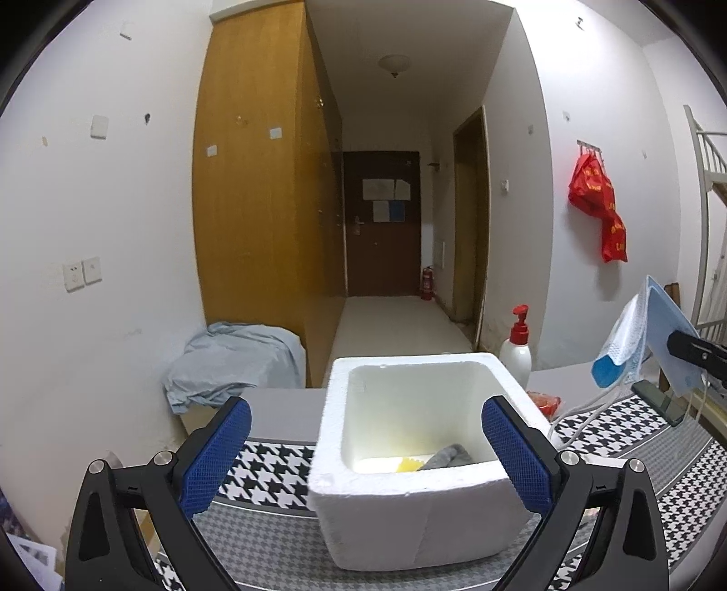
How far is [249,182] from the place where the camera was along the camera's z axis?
116.7 cm

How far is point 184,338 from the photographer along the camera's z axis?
46.52 inches

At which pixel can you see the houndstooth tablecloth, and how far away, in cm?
(273, 458), 34.8 cm

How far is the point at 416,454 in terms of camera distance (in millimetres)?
323

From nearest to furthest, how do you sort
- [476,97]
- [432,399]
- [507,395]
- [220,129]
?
[507,395] → [432,399] → [220,129] → [476,97]

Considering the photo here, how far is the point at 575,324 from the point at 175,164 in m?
2.277

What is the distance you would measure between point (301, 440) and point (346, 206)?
3573 millimetres

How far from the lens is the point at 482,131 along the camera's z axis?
1.681 meters

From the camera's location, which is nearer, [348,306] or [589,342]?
[589,342]

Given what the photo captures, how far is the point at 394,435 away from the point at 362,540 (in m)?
0.161

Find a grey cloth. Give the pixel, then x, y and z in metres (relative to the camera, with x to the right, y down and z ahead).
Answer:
[447,455], at (0.097, 0.164, 0.292)

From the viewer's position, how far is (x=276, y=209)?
121.8cm

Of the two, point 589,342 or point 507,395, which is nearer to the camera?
point 507,395

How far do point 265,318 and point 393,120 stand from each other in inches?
130.74

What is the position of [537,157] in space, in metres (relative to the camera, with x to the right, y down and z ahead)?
(0.927, -0.861, 1.119)

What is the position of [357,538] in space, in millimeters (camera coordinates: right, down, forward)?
(-6, 161, 157)

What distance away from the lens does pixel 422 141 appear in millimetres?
3219

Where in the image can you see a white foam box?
(422, 458)

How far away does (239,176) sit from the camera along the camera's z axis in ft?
3.786

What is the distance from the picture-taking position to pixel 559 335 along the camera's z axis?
129.2 centimetres
